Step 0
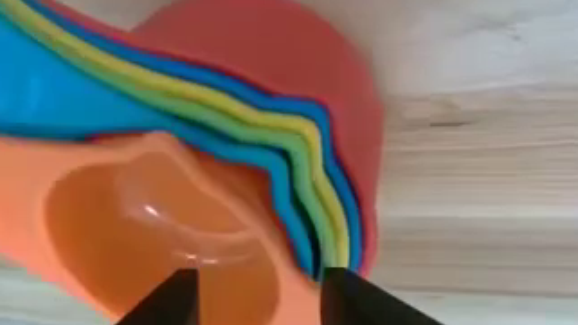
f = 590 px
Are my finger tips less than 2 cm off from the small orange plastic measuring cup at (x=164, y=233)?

No.

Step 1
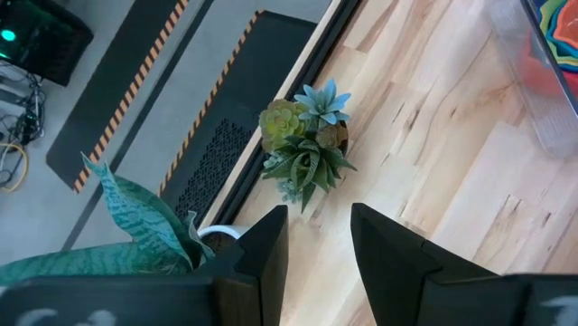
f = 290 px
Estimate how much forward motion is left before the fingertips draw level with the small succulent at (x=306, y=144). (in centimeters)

Approx. 18.3 cm.

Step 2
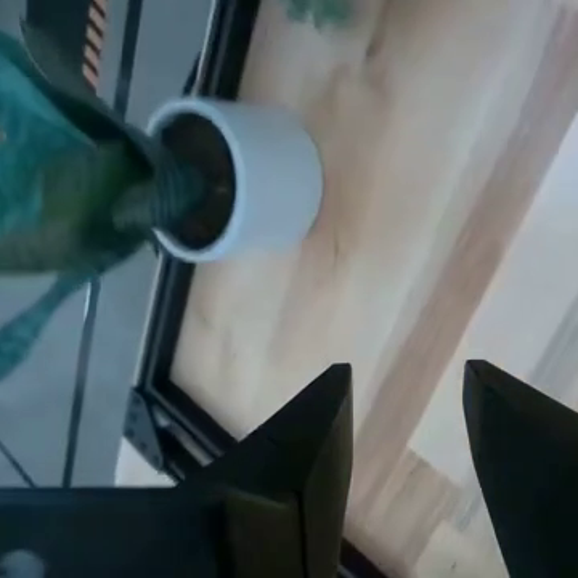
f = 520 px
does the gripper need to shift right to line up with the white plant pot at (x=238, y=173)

No.

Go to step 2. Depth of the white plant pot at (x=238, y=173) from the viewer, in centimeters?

Approx. 29.2 cm.

